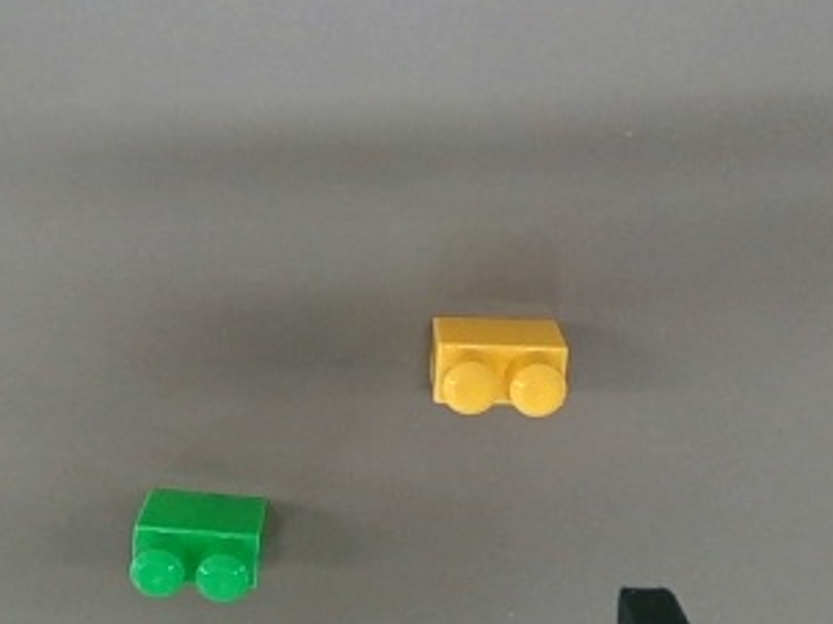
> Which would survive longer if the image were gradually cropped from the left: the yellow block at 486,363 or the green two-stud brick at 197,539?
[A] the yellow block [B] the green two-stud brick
[A] the yellow block
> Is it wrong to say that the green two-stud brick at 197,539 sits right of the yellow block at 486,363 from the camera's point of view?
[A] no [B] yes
[B] yes
